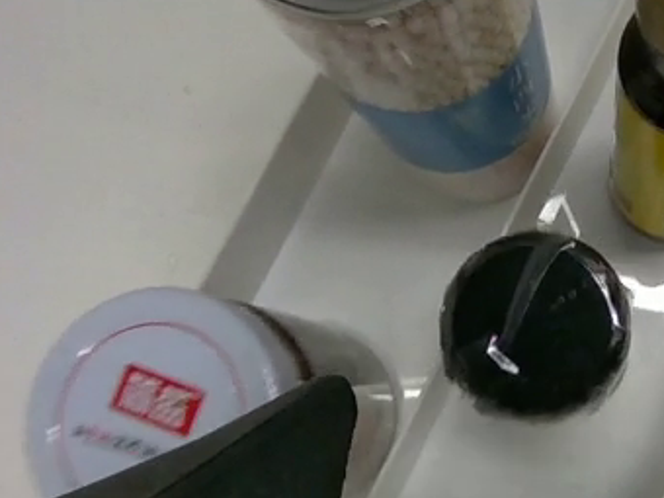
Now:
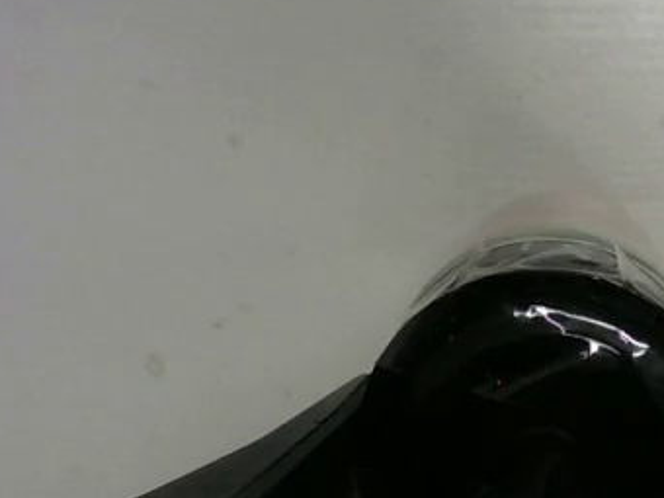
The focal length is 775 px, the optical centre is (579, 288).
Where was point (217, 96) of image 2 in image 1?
out of view
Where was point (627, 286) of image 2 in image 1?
moved
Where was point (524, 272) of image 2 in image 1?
moved
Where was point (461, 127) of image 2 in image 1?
out of view
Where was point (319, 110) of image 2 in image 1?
out of view
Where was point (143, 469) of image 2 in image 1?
out of view
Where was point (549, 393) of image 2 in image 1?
moved
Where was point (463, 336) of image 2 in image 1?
moved
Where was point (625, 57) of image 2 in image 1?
out of view
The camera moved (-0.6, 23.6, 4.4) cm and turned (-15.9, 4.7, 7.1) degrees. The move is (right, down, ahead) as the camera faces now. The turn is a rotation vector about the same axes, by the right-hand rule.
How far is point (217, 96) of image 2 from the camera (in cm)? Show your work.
Same point in image 1: out of view, so can't triangulate
Depth ~ 24.7 cm
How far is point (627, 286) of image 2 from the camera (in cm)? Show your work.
Same point in image 1: it moved, so can't triangulate
Depth ~ 12.8 cm
